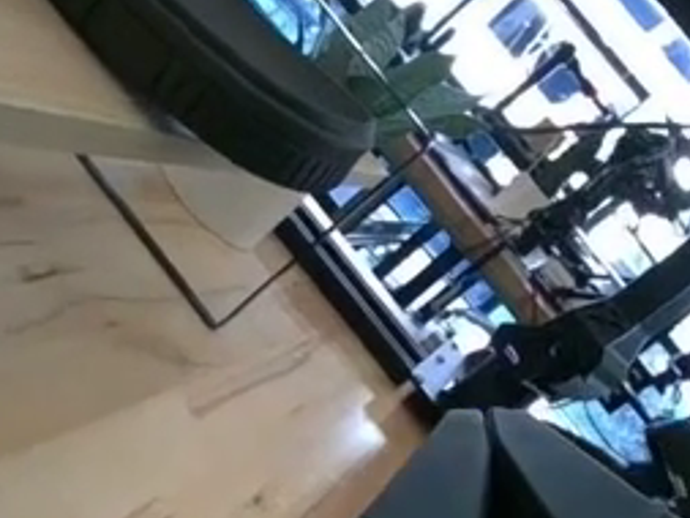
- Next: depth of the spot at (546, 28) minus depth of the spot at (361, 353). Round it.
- Seen from the camera, the spot at (546, 28) lies further off than the spot at (361, 353) by about 3.43 m.
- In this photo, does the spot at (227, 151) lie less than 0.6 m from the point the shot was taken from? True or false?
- True
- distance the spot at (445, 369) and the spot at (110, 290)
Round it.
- The distance of the spot at (445, 369) from the spot at (110, 290) is about 0.41 m.
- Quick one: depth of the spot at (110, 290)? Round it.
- As far as I can tell, the spot at (110, 290) is 0.50 m from the camera.
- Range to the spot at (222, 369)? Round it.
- The depth of the spot at (222, 369) is 0.54 m.
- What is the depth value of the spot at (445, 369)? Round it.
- The estimated depth of the spot at (445, 369) from the camera is 0.83 m.
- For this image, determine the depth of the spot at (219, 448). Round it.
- The spot at (219, 448) sits 0.47 m from the camera.
